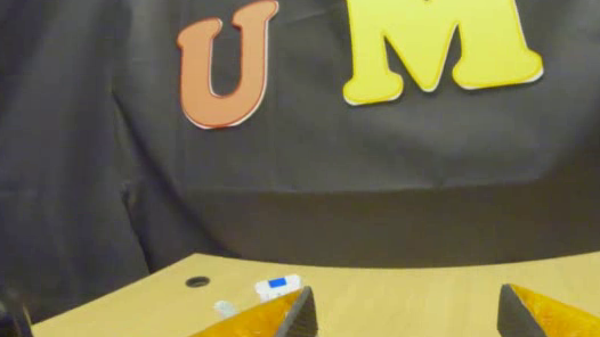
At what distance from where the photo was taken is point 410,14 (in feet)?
1.905

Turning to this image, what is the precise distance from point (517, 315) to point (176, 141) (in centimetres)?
88.8

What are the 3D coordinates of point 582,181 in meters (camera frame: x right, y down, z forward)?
(0.436, 0.036, 0.454)

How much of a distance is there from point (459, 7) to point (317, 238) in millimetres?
551

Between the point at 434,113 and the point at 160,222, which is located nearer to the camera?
the point at 434,113

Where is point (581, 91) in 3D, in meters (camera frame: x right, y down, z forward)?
(0.421, -0.129, 0.427)

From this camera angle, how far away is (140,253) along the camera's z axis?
1.056m

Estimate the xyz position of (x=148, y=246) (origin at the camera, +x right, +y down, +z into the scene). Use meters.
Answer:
(-0.476, 0.271, 1.031)

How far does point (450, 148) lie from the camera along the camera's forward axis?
0.562 m

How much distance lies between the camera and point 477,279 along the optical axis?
0.526 m

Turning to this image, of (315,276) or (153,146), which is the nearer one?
(315,276)

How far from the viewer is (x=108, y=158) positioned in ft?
3.346

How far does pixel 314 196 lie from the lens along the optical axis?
0.685 meters

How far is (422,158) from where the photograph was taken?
0.585 meters

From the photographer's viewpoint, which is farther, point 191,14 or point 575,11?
point 191,14

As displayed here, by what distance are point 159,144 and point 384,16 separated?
0.661 m

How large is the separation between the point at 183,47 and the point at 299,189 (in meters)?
0.539

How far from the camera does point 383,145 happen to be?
61.7cm

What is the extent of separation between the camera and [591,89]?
1.362ft

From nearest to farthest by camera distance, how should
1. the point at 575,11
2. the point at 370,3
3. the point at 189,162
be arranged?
1. the point at 575,11
2. the point at 370,3
3. the point at 189,162

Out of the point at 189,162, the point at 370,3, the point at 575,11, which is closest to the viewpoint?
the point at 575,11

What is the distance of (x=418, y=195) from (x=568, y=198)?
0.256 meters

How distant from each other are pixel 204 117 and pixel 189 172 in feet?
0.492
